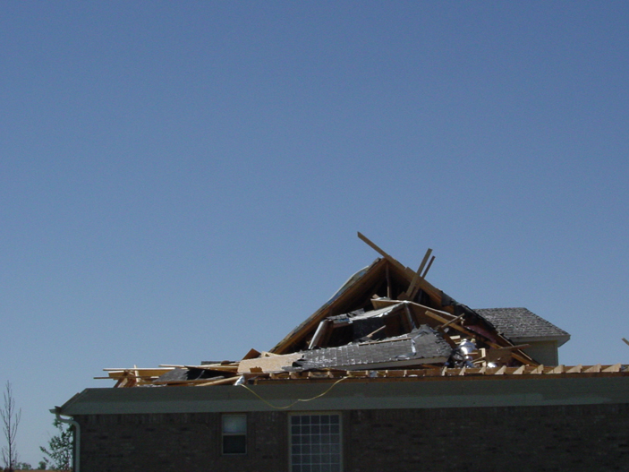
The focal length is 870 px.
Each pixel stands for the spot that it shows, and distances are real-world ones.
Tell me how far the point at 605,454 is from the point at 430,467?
3.72m

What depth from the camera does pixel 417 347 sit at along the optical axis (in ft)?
66.7

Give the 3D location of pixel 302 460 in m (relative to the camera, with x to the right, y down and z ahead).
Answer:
(-0.25, 4.77, 18.42)

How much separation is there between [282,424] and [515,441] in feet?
16.3

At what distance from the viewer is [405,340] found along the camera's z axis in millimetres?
21096

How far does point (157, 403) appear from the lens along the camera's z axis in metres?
18.7

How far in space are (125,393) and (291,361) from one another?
401 centimetres

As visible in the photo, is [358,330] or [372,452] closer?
[372,452]

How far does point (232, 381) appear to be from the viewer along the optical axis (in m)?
19.3

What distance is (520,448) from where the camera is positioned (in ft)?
59.4

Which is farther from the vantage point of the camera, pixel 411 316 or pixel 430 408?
pixel 411 316

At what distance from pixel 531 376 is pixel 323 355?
5.00 metres

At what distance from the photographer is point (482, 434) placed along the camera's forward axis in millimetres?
18185

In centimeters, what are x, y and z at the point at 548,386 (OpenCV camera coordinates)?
(497, 321, 1822)

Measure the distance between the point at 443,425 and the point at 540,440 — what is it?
2.10 meters

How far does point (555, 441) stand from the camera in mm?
18085

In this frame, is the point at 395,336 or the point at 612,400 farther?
the point at 395,336

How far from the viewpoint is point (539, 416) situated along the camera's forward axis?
18.2m

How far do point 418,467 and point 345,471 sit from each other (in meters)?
1.53

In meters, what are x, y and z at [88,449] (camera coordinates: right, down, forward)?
(-4.82, 4.56, 18.82)

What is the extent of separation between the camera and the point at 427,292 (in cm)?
2580
